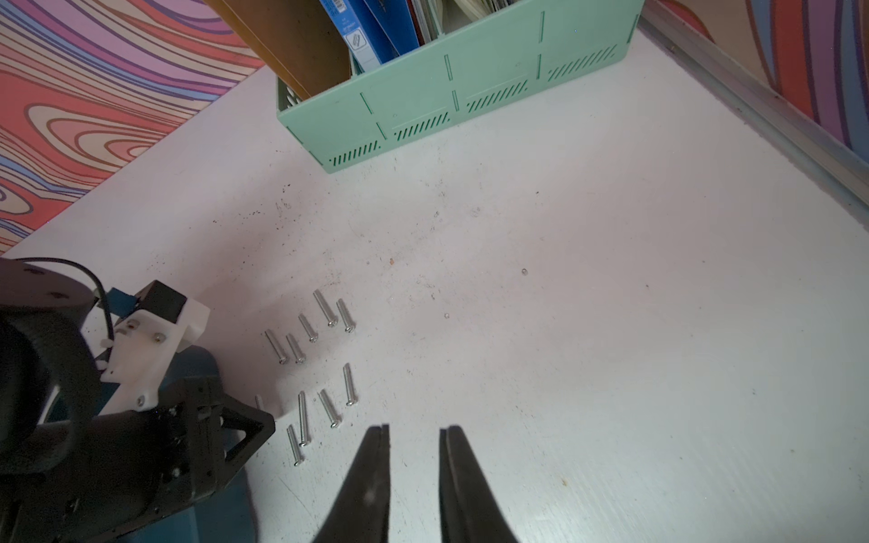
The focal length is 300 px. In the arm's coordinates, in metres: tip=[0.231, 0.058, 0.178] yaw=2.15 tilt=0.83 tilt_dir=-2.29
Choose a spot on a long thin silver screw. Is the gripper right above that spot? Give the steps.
Long thin silver screw: at (318, 295)
Spot straight below the gripper: (483, 407)
Error right in the image ~ -0.166 m
Error up in the image ~ 0.098 m
Image right, in the arm's axes = (cos(yaw), sin(yaw)) = (cos(2.15), sin(2.15)) = (-0.547, 0.837)
Image up, in the arm's axes = (-sin(yaw), cos(yaw)) = (-0.837, -0.547)
Move = error right * image right + error up * image up = -0.166 * (-0.547, 0.837) + 0.098 * (-0.837, -0.547) = (0.009, -0.193) m
New position = tip + move = (0.231, 0.058) + (0.009, -0.193) = (0.240, -0.135) m
Distance to move = sqrt(0.009**2 + (-0.193)**2) = 0.193 m
Lined up (within 0.02 m)? 0.193 >= 0.02, so no
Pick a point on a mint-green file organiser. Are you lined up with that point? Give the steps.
Mint-green file organiser: at (541, 42)
Spot straight below the gripper: (483, 407)
Error right in the image ~ 0.071 m
Error up in the image ~ 0.281 m
Image right, in the arm's axes = (cos(yaw), sin(yaw)) = (cos(2.15), sin(2.15)) = (-0.547, 0.837)
Image up, in the arm's axes = (-sin(yaw), cos(yaw)) = (-0.837, -0.547)
Move = error right * image right + error up * image up = 0.071 * (-0.547, 0.837) + 0.281 * (-0.837, -0.547) = (-0.274, -0.094) m
New position = tip + move = (0.231, 0.058) + (-0.274, -0.094) = (-0.043, -0.036) m
Distance to move = sqrt((-0.274)**2 + (-0.094)**2) = 0.290 m
Lined up (within 0.02 m)? 0.290 >= 0.02, so no
